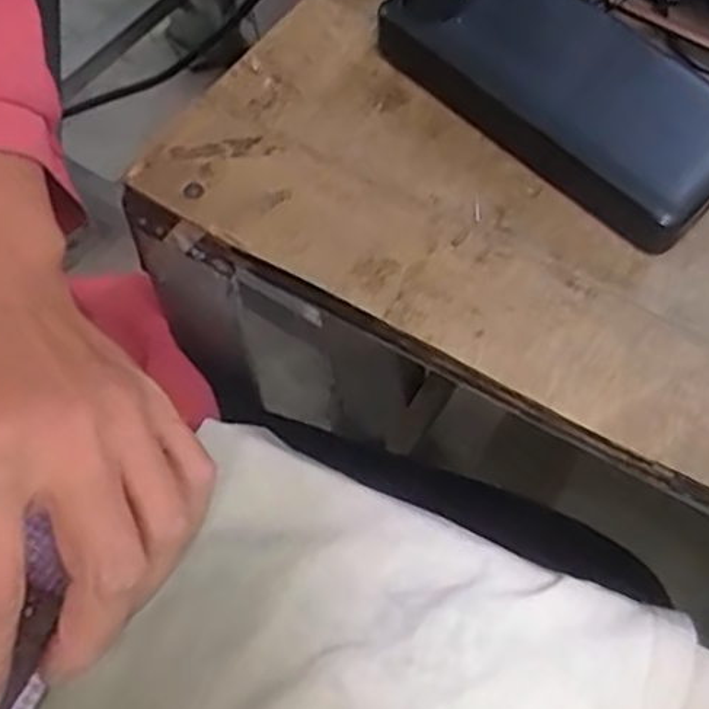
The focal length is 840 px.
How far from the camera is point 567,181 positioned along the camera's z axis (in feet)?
1.054

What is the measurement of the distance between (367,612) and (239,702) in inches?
1.83

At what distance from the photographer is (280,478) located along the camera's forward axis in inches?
12.22

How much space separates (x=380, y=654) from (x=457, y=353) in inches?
4.01

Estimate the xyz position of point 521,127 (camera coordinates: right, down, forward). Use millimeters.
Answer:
(66, -90, 322)

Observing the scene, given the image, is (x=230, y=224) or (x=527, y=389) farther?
(x=230, y=224)

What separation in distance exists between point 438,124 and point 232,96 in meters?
0.087

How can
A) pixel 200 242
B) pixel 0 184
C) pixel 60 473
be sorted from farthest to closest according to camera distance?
pixel 200 242 > pixel 0 184 > pixel 60 473

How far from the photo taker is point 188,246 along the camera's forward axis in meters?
0.339

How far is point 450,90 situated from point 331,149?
0.056 metres

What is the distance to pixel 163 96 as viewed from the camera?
4.497 feet

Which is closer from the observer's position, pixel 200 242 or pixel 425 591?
pixel 425 591

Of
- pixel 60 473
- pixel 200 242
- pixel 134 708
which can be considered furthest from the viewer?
pixel 200 242

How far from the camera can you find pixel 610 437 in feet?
0.917

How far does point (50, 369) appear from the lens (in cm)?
26.0

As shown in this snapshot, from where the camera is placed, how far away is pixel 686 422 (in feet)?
0.932

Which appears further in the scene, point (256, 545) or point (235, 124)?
point (235, 124)

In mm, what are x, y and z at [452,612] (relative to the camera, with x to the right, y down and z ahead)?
(32, 84, 280)

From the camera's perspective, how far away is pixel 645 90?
0.327m

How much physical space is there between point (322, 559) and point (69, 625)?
0.266ft

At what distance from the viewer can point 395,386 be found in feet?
3.097

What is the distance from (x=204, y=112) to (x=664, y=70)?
0.624 ft

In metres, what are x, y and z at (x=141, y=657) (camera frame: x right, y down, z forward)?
(-0.065, 0.094, 0.277)
